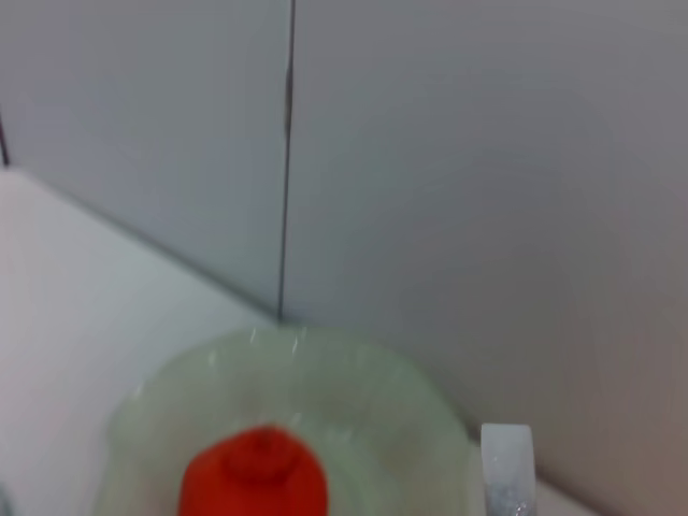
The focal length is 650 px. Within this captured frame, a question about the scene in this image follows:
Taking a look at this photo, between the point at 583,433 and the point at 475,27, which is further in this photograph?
the point at 583,433

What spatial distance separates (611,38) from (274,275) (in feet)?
1.048

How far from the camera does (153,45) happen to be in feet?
1.706

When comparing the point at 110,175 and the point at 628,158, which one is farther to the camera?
the point at 110,175

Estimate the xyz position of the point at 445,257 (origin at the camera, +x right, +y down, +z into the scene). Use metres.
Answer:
(0.062, -0.001, 0.430)

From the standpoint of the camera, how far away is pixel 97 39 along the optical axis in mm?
559

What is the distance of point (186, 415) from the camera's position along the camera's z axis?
43.4cm

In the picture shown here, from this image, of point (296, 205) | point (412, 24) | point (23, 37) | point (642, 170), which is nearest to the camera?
point (642, 170)

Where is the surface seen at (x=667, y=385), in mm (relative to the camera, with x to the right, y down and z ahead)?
(180, 72, 374)

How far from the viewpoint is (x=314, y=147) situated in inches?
18.14

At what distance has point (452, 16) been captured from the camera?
36.1 cm

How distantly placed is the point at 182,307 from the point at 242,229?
0.098 metres

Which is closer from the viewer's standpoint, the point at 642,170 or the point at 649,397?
the point at 642,170

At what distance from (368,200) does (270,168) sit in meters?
0.091

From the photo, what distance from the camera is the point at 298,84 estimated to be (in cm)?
44.7

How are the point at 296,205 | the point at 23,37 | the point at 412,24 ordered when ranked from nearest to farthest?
the point at 412,24
the point at 296,205
the point at 23,37

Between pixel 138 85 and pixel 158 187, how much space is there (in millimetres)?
91

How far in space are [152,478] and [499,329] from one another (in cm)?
23.8

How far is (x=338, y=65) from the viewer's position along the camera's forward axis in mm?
420

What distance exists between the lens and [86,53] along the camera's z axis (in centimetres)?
57.6

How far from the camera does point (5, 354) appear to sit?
51.6cm

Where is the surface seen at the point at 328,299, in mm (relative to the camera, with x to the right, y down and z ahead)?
(-18, 32, 516)

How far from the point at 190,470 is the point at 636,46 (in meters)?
0.326
